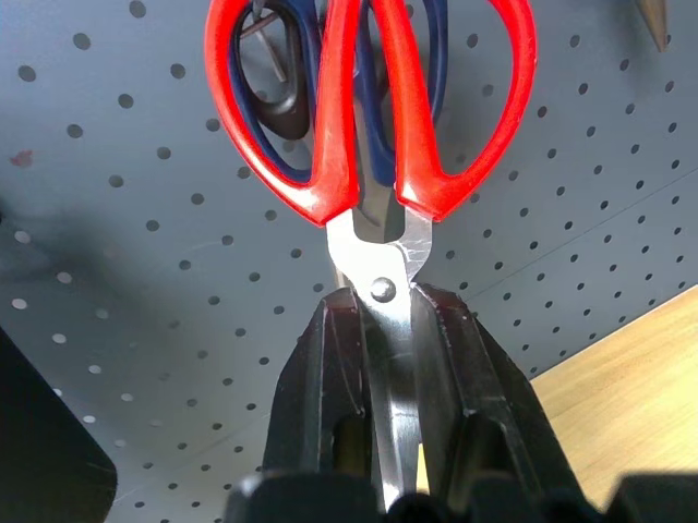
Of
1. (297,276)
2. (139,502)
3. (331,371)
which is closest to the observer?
(331,371)

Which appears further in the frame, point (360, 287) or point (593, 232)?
point (593, 232)

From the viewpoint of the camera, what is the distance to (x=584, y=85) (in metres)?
0.214

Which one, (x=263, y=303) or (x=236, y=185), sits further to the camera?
(x=263, y=303)

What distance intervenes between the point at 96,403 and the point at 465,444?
0.797 feet

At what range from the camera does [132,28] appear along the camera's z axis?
163 millimetres

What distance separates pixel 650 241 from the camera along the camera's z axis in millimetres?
267

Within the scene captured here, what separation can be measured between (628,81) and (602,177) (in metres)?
0.050

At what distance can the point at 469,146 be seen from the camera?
0.216 m

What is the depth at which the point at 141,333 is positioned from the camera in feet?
0.740

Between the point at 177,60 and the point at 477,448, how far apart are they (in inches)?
6.93

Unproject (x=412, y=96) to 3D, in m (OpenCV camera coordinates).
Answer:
(0.014, -0.037, 0.094)

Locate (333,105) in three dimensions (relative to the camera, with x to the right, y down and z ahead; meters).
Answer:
(-0.004, -0.034, 0.092)

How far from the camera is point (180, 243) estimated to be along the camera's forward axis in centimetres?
20.7

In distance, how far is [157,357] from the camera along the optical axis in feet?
0.770

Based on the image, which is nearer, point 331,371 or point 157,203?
point 331,371

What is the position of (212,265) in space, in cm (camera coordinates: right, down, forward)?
(-6.9, 0.1, 21.5)

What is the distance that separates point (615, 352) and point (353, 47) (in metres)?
0.291

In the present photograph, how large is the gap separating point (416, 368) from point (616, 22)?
0.204 metres

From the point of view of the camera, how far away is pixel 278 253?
0.722 ft

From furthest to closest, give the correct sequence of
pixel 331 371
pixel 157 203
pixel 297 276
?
pixel 297 276 → pixel 157 203 → pixel 331 371

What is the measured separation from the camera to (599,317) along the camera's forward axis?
0.294m

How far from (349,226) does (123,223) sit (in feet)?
0.471
